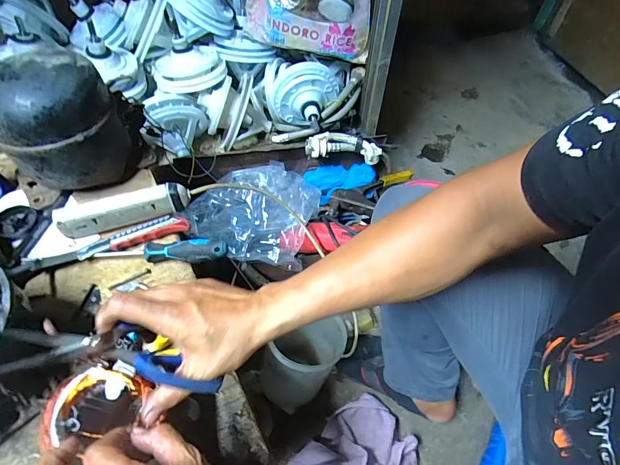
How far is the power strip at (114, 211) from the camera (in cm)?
54.3
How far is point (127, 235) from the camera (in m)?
0.54
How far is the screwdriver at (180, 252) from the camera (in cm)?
52.7
